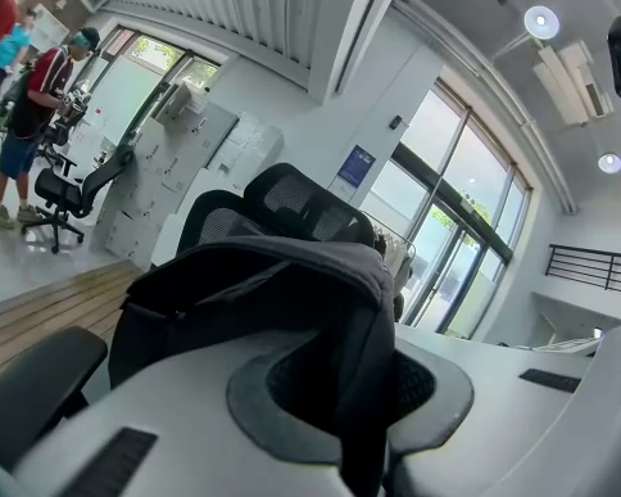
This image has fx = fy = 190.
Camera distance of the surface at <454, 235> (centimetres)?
Somewhere near 272.4 cm.
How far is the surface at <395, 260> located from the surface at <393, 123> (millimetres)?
Just about 1755 mm.
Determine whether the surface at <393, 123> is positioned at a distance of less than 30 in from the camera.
no
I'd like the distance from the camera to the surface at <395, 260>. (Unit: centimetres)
Around 215.1 cm.
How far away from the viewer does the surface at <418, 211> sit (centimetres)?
It's 259.1 cm away.
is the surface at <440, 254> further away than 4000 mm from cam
no
